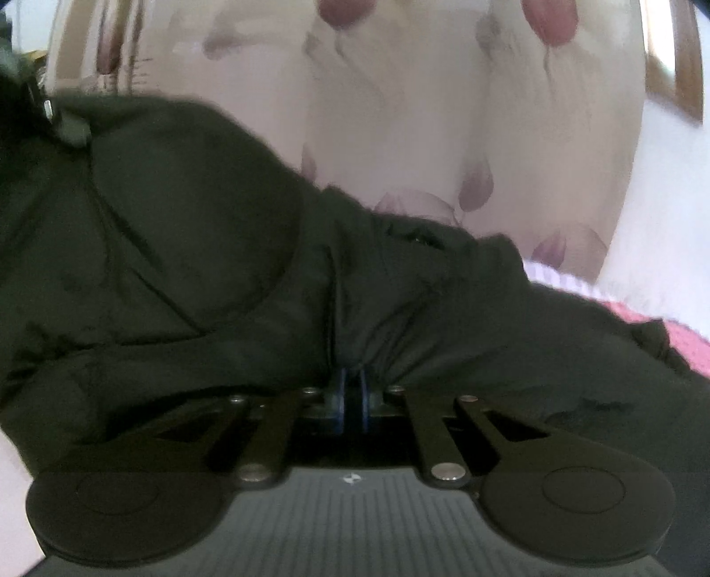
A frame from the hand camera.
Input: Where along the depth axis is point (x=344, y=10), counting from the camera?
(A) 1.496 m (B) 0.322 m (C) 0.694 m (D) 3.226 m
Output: B
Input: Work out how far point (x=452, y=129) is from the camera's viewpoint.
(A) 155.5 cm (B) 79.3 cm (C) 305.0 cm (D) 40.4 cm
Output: D
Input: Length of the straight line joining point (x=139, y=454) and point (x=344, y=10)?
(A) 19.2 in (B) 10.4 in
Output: A
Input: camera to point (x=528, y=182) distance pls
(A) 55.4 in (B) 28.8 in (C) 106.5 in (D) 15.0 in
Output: D
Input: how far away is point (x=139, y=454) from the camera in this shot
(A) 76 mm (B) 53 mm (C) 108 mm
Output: B
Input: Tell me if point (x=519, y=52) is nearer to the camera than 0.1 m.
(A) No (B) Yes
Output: A
